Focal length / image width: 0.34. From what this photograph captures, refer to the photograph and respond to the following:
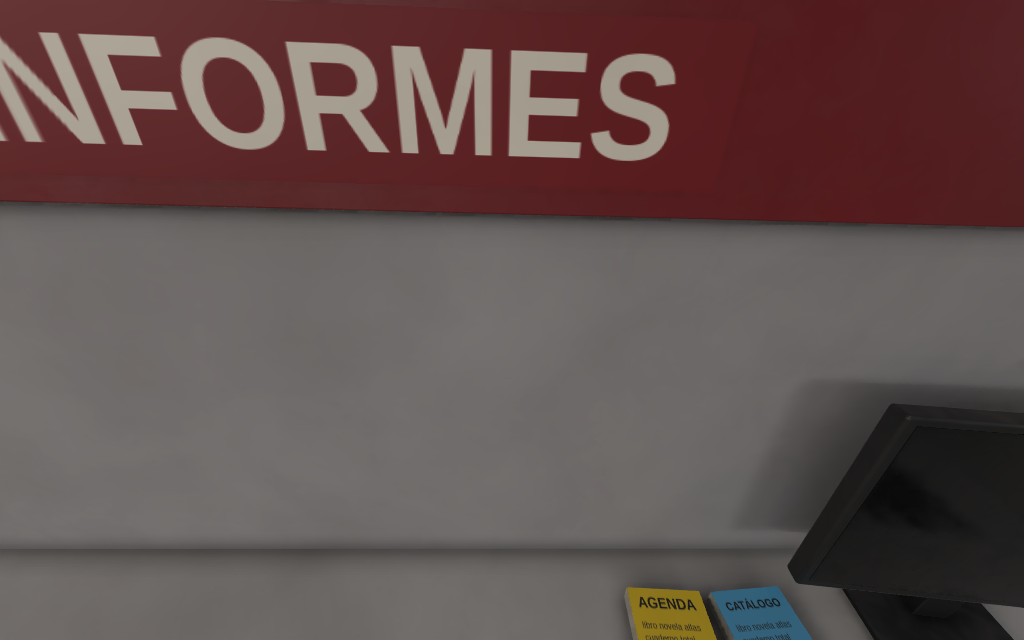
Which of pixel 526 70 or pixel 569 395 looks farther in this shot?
pixel 569 395

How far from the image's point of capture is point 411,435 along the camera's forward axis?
51.7 centimetres

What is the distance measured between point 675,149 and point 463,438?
427 mm

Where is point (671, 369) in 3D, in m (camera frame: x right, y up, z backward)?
(0.202, -0.063, -0.473)

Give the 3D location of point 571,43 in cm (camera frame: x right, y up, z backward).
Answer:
(4.7, 22.1, -29.8)

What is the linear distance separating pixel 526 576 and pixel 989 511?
58.0cm

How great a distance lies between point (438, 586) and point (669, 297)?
0.558 meters

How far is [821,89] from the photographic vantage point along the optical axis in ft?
1.039

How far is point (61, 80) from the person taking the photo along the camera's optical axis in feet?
0.996

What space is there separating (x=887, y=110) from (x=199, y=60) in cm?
57.8

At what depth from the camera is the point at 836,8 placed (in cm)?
29.2

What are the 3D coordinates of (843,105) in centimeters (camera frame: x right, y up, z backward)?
(28.6, 18.5, -32.3)

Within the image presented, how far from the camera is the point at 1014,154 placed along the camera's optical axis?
1.127ft

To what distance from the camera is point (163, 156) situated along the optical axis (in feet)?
1.085

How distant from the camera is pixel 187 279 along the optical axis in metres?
0.406

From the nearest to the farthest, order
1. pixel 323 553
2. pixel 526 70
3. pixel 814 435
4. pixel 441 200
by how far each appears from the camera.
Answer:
1. pixel 526 70
2. pixel 441 200
3. pixel 814 435
4. pixel 323 553

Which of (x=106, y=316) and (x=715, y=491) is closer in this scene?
(x=106, y=316)

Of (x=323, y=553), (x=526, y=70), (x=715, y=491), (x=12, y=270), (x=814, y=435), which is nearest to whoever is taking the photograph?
(x=526, y=70)

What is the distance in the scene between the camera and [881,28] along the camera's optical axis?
11.73 inches

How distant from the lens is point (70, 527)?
596 millimetres

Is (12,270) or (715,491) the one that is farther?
(715,491)

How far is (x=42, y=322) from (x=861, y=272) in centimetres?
92.8

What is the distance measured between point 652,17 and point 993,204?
0.387 metres
